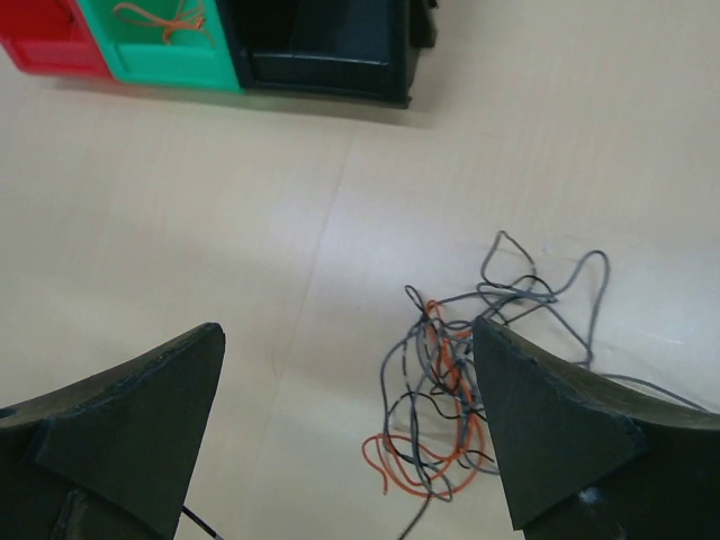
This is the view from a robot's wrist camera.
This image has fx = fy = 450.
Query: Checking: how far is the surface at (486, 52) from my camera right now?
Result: About 11.0 in
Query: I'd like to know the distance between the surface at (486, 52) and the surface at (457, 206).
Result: About 4.0 in
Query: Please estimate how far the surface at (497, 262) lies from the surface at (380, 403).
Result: About 4.4 in
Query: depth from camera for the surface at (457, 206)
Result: About 10.8 in
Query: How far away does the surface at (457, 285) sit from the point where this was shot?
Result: About 10.5 in
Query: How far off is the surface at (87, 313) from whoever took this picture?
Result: About 14.2 in
